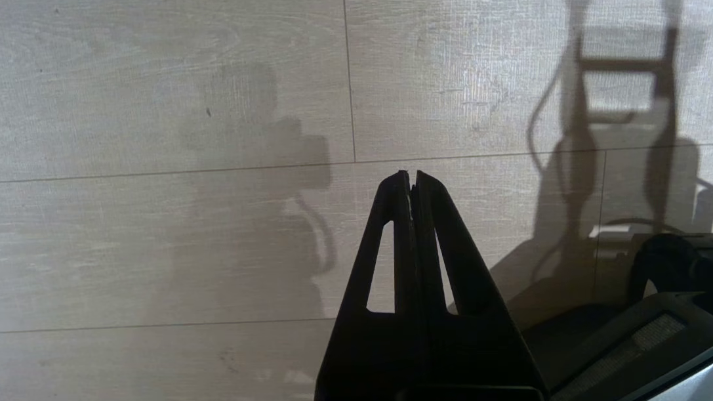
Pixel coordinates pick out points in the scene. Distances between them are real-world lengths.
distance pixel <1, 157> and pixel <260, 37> around 13.3 inches
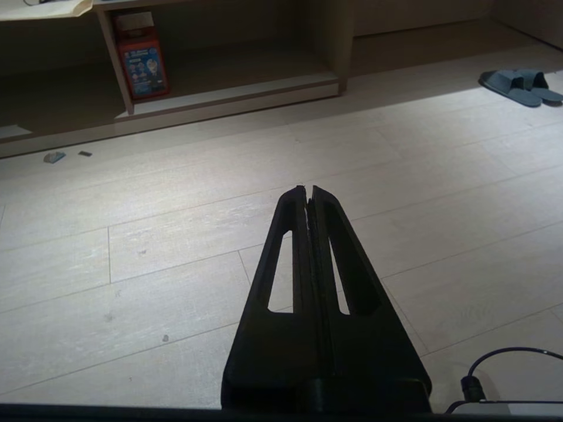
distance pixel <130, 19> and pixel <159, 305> around 40.7 inches
